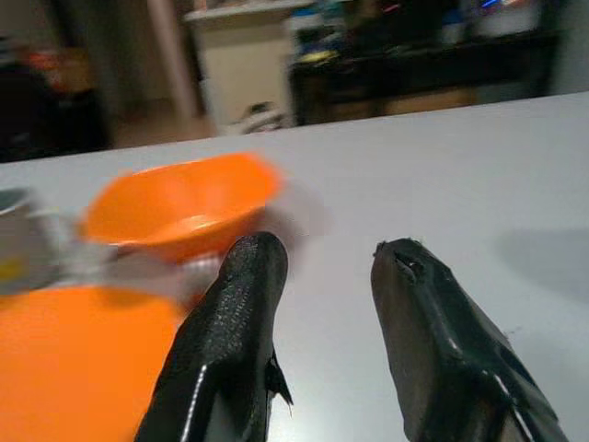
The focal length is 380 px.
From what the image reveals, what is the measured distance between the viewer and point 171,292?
312 mm

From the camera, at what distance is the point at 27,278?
13.17 inches

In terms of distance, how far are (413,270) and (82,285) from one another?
0.345 m

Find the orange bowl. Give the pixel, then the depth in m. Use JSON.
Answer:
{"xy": [185, 207], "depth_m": 0.427}

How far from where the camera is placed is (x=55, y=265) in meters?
0.363

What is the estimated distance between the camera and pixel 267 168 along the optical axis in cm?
38.1

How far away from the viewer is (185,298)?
30.3 centimetres

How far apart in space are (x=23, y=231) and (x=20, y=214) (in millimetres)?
16

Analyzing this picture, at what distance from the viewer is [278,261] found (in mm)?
88

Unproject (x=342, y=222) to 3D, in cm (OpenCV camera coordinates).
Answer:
(4.7, 0.1, 38.9)

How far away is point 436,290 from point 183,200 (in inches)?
15.54

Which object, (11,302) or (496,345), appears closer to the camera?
(496,345)

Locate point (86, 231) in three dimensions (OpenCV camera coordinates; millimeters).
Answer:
(-182, 9, 320)

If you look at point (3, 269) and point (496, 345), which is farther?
point (3, 269)

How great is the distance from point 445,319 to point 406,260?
18mm

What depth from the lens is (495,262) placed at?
30.5cm

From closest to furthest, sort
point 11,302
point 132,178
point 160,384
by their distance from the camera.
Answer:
1. point 160,384
2. point 11,302
3. point 132,178

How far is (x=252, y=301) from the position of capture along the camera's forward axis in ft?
0.221
